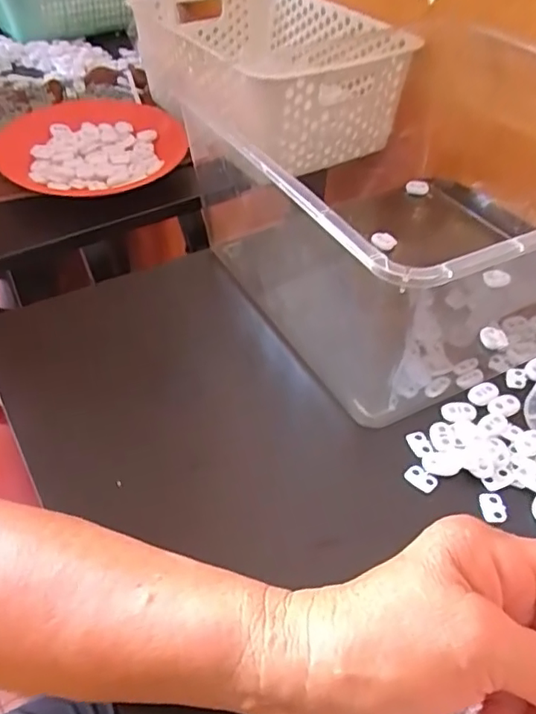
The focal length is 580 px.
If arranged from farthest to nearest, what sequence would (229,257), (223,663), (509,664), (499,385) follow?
(229,257)
(499,385)
(223,663)
(509,664)

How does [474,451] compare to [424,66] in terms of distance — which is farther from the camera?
[424,66]

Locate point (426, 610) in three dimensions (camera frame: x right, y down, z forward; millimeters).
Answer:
(54, 87, 195)

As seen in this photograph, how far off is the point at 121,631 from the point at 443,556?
12.9 centimetres

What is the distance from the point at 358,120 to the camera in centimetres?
62.2

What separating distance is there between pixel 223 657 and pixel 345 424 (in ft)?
0.685

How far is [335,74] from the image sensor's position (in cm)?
55.7

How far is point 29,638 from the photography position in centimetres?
22.9

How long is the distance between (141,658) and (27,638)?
1.98 inches

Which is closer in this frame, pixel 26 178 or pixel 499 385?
pixel 499 385

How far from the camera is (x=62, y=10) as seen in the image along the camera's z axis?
2.780 feet

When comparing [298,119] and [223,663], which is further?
[298,119]

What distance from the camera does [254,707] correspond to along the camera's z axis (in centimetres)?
21.5

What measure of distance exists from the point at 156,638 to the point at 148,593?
0.017 meters

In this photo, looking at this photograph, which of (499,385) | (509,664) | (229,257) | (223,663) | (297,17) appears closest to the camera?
(509,664)

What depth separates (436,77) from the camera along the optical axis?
57.8 centimetres

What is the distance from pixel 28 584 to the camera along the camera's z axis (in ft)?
0.783

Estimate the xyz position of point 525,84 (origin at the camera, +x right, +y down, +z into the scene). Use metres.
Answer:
(0.231, -0.244, 0.541)

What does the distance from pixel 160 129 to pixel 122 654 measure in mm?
559

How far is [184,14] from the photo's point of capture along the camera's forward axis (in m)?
0.735

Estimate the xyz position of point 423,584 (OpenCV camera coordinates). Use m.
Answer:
(0.055, 0.080, 0.202)

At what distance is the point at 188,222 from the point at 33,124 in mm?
279

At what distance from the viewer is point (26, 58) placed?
2.715ft
